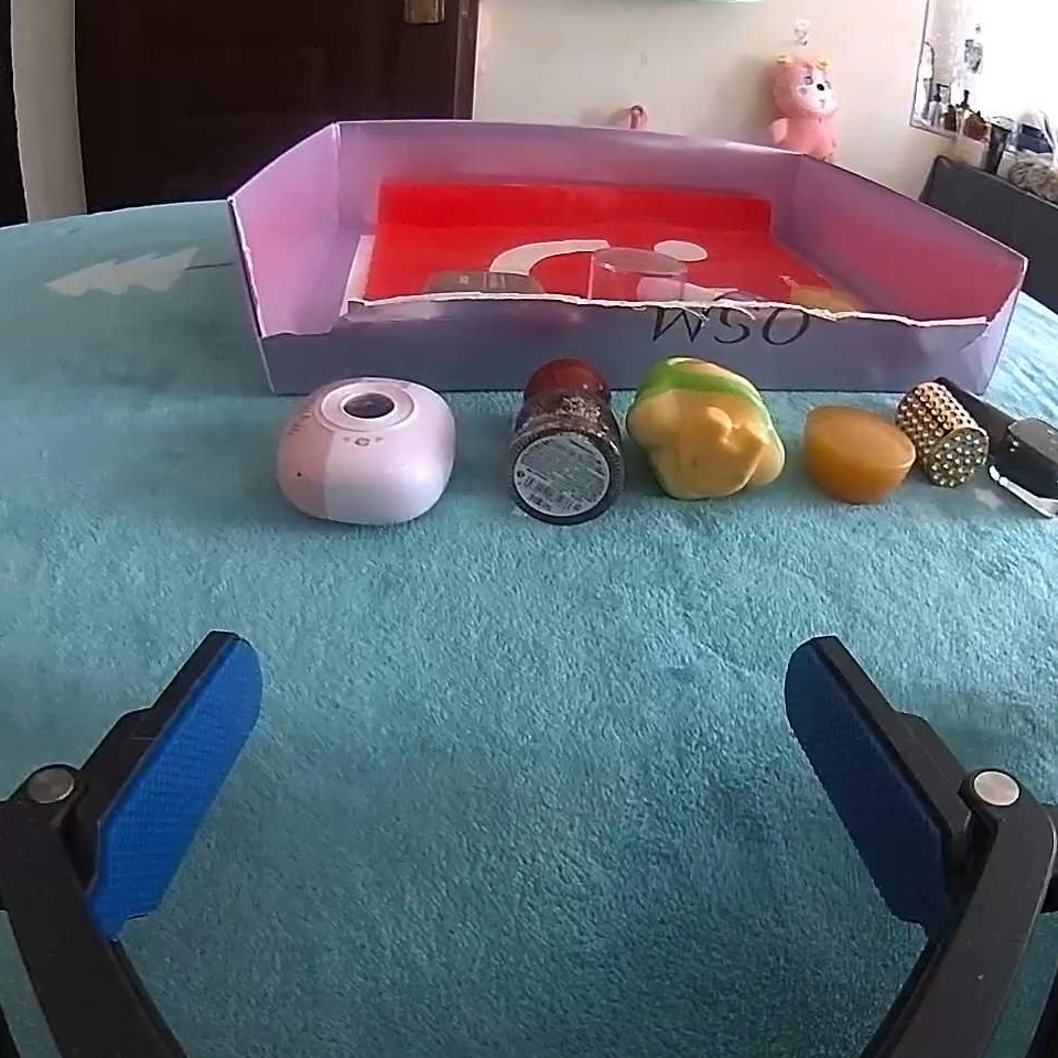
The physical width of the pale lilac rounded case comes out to 0.04 metres.
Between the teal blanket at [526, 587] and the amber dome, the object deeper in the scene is the amber dome.
